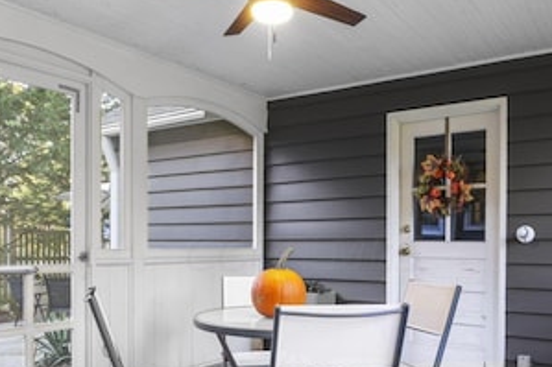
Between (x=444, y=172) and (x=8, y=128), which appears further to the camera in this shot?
(x=444, y=172)

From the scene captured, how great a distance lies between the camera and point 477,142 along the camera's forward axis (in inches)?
180

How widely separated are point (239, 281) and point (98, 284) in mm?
1138

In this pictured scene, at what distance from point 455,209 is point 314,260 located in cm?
145

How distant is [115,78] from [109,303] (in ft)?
5.41

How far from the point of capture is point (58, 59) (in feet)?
12.9

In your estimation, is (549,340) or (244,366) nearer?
(244,366)

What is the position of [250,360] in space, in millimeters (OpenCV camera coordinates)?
(-138, 973, 2969)

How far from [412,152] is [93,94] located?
2612 millimetres

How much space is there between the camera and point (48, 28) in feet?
12.7

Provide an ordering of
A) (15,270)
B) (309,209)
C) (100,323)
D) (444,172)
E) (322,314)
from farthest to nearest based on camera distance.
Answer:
(309,209) > (444,172) > (15,270) > (100,323) > (322,314)

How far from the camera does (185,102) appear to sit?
192 inches

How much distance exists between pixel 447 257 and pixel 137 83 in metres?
2.83

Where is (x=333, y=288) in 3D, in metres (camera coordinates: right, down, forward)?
(0.54, 0.99, 5.11)

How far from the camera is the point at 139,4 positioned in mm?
3659

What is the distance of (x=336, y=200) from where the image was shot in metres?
5.19

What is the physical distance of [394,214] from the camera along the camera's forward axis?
4845mm

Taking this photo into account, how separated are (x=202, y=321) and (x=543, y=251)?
2798mm

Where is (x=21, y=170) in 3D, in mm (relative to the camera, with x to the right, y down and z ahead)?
(-1616, -62, 3695)

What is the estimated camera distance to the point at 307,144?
215 inches

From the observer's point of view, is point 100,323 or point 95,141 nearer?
point 100,323

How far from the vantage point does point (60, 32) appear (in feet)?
12.9

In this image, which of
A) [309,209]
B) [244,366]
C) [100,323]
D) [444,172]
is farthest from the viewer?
[309,209]
